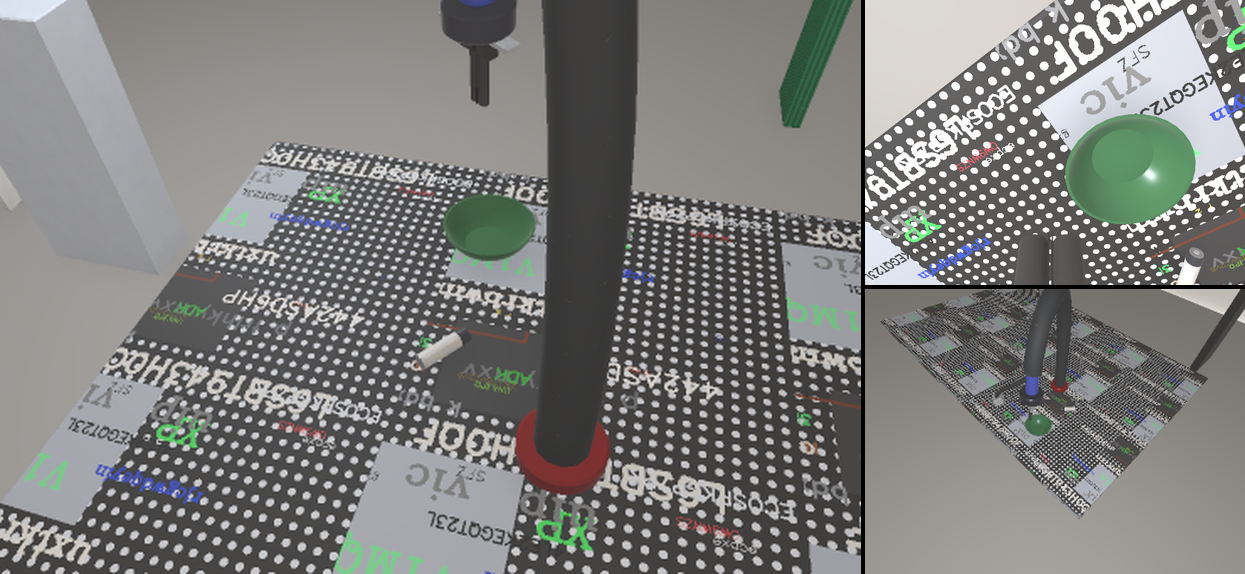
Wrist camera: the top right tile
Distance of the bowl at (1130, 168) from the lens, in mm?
roughly 290 mm
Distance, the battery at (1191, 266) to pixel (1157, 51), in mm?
roughly 252 mm
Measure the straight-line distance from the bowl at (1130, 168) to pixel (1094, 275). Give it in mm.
roughly 166 mm
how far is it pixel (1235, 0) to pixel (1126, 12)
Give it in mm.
roughly 85 mm
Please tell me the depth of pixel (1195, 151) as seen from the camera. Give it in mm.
roughly 284 mm
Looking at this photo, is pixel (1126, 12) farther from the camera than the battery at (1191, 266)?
no
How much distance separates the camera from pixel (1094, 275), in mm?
roughly 365 mm
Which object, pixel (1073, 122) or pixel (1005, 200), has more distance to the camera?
pixel (1005, 200)
